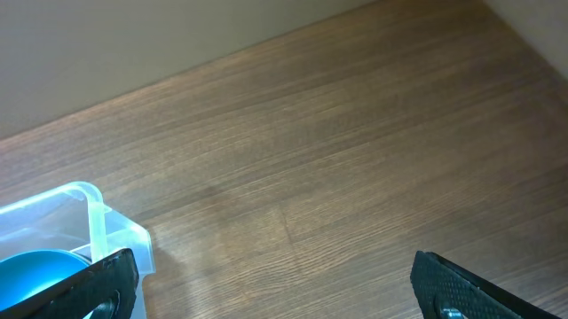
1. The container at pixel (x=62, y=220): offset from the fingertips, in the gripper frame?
24.4 cm left, 12.3 cm down and 18.6 cm forward
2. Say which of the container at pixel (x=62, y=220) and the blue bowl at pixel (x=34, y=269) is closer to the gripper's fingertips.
the container
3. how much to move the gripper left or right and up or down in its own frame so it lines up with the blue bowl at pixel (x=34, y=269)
28.8 cm left and 18.4 cm down
